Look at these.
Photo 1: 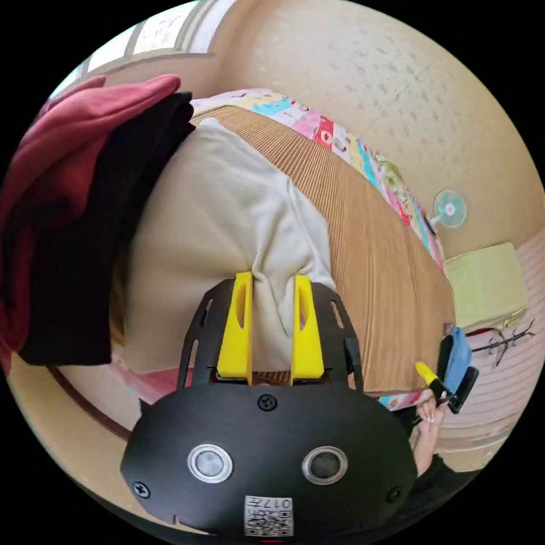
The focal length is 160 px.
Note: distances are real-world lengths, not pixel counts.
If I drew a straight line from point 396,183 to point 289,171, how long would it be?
Roughly 101.3 cm.
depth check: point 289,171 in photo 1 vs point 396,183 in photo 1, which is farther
Point 396,183 in photo 1.
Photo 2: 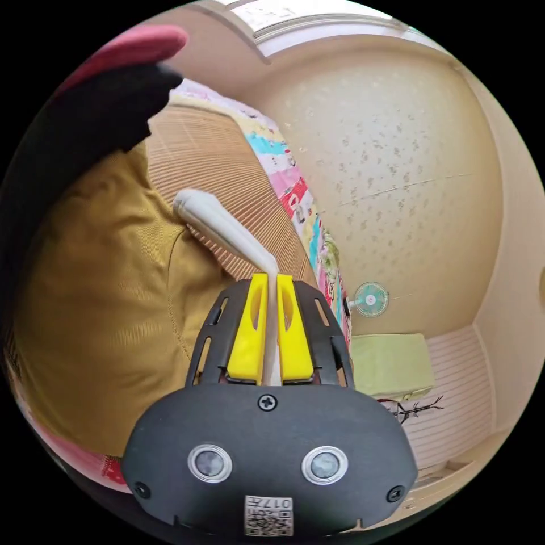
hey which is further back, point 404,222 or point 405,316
Point 405,316.
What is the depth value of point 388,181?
Roughly 97.0 cm.
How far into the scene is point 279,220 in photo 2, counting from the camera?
Roughly 65.0 cm.
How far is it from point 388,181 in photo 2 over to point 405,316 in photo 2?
Roughly 168.8 cm.
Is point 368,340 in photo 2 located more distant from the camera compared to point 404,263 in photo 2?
Yep.
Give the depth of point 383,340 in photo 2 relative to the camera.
Roughly 190.3 cm.
